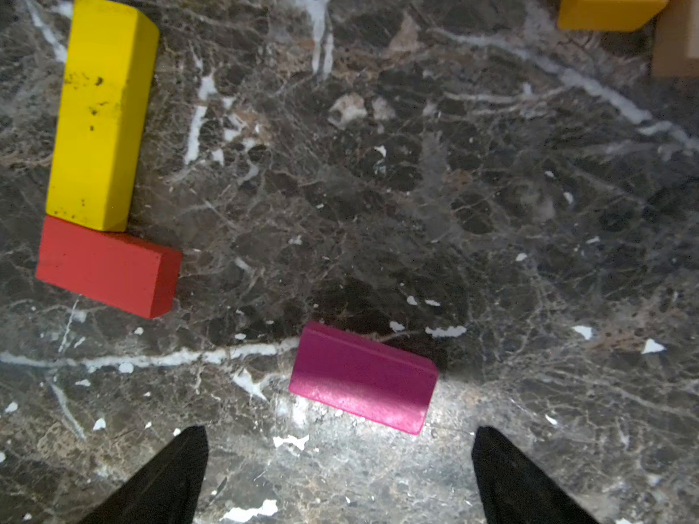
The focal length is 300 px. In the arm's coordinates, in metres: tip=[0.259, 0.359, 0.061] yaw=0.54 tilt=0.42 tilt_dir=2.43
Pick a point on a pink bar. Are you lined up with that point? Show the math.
Pink bar: pixel (362, 376)
Where the gripper would land: (349, 390)
Error right in the picture ≈ 0.005 m
Error up in the picture ≈ 0.006 m
Picture right, in the arm's axes = (cos(yaw), sin(yaw)) = (cos(0.54), sin(0.54)) = (0.858, 0.514)
Picture up, in the arm's axes = (-sin(yaw), cos(yaw)) = (-0.514, 0.858)
Move = error right · picture right + error up · picture up = 0.005 · (0.858, 0.514) + 0.006 · (-0.514, 0.858) = (0.001, 0.008) m
New position = tip + move = (0.259, 0.359) + (0.001, 0.008) = (0.260, 0.367) m
Length of the move = √(0.001² + 0.008²) = 0.008 m
Lined up (within 0.02 m)? 0.008 < 0.02, so yes
